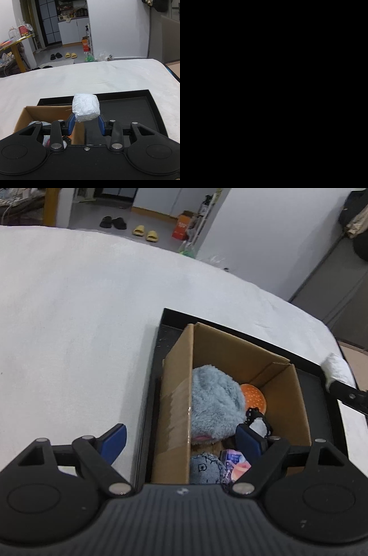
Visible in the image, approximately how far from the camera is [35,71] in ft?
2.145

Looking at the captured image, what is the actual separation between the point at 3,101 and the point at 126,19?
1.618 m

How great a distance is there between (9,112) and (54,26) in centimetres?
302.4

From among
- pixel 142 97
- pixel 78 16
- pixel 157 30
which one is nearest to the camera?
pixel 142 97

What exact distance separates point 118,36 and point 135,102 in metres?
1.310

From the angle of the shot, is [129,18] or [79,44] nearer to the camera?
[129,18]

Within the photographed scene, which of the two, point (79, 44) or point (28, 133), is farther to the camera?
point (79, 44)

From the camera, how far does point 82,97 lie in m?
0.146

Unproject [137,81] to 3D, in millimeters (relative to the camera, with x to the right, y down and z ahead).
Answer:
(217, -41, 444)

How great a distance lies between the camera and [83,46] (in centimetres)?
200.9

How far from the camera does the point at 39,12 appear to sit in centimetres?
219.7

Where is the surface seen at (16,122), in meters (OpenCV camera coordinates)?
(-0.301, 0.132, 0.329)

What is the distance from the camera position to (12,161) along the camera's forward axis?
3.2cm

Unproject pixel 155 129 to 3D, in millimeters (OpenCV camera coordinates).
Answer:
(196, 118, 250)

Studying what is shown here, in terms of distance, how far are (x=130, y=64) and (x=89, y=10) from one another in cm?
106.6

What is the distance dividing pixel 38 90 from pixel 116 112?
384 millimetres

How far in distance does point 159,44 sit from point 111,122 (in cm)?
147.3

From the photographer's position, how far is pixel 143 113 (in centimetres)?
30.0

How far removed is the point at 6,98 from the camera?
456mm

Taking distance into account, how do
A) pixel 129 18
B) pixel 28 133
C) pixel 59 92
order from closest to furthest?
pixel 28 133
pixel 59 92
pixel 129 18

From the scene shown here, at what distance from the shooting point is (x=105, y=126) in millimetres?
96

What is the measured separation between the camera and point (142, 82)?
0.428 metres

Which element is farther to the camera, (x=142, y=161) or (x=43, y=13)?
(x=43, y=13)
